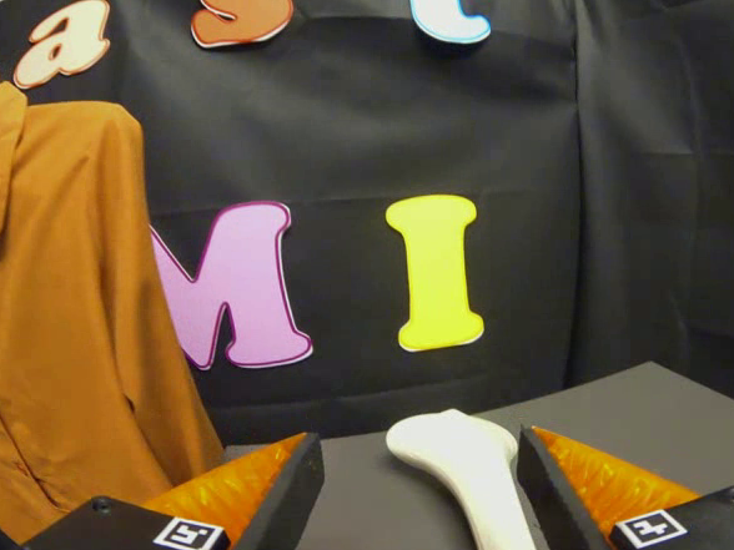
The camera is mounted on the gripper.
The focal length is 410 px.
- How far would I have to move to get from the point at (265, 6) to the point at (390, 514) in a straight line? [mm]
- ~877 millimetres
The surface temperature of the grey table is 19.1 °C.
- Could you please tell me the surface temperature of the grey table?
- The surface temperature of the grey table is 19.1 °C.
- Tell me how far into the scene the point at (390, 514) sits, measured from the camera. [mm]
- ~259 millimetres
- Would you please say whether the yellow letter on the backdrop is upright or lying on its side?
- The yellow letter is upright.
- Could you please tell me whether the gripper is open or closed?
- The gripper is open.
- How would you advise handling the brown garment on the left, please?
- Grip the fabric gently and lift it slowly so that it doesn't snag or tear.
